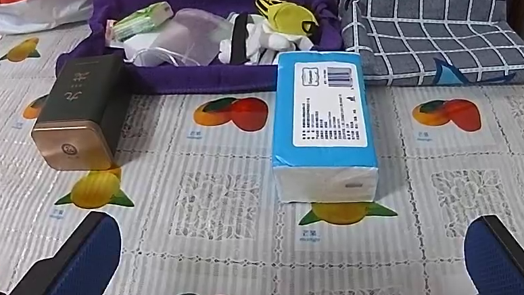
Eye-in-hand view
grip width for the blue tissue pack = 3 in.
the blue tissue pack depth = 14 in.
